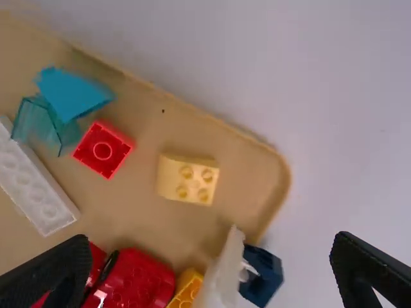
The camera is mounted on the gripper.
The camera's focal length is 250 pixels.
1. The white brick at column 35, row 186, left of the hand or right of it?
left
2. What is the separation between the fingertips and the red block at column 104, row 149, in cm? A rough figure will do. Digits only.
13
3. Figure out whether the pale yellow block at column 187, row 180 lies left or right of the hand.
left
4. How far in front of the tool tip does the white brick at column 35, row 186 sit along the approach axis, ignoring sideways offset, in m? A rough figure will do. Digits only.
0.10
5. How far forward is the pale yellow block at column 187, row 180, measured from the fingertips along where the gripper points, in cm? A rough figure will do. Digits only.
10
